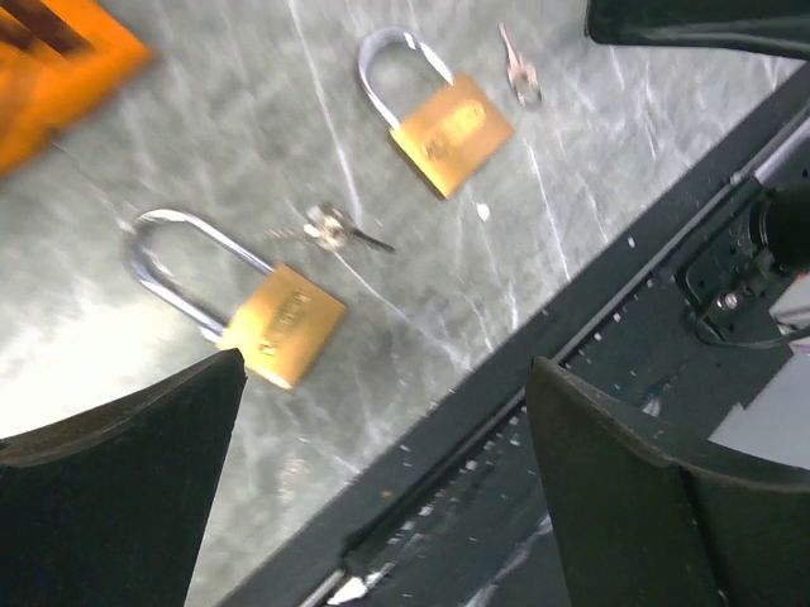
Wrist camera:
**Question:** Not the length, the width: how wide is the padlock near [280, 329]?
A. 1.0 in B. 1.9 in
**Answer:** B

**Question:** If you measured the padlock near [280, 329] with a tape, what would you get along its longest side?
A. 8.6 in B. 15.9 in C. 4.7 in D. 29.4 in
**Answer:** C

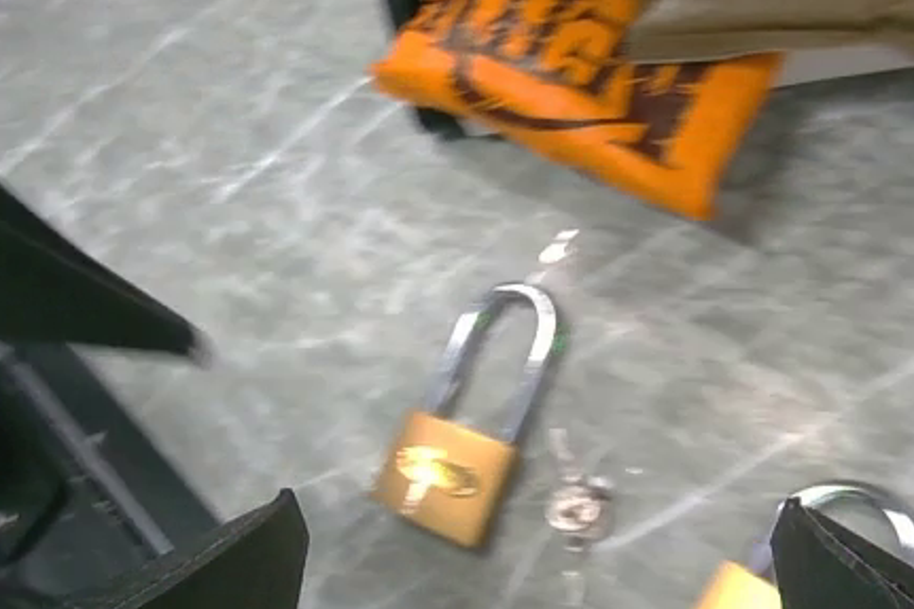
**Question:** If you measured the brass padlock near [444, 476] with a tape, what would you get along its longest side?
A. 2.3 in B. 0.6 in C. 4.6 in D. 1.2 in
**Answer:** C

